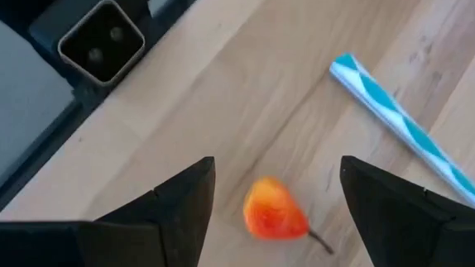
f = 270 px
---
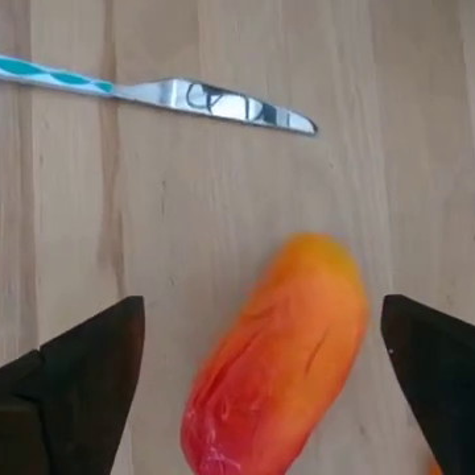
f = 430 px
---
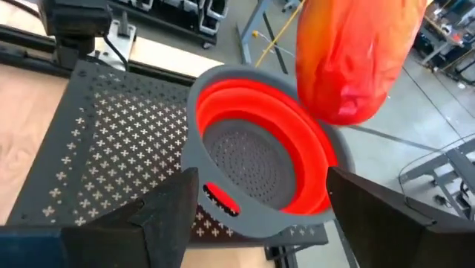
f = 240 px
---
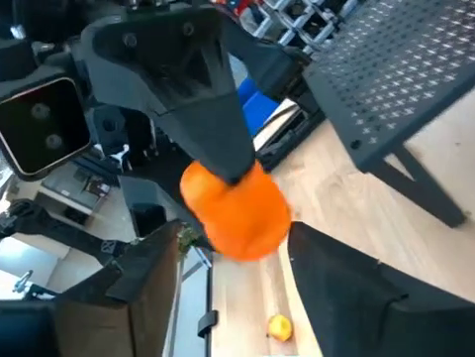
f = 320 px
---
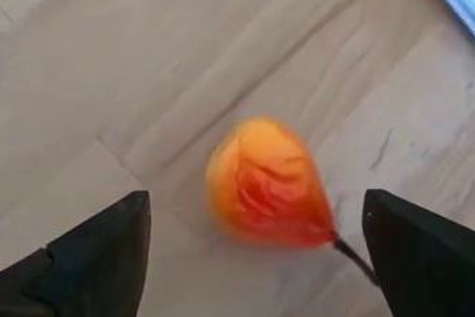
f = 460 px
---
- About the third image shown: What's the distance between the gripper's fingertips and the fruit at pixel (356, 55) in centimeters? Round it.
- Around 9 cm.
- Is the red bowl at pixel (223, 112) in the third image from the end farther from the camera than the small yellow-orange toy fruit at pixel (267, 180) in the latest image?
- Yes.
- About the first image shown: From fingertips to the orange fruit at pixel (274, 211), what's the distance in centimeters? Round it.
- Around 3 cm.
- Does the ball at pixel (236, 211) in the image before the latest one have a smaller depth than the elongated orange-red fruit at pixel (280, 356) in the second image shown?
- Yes.
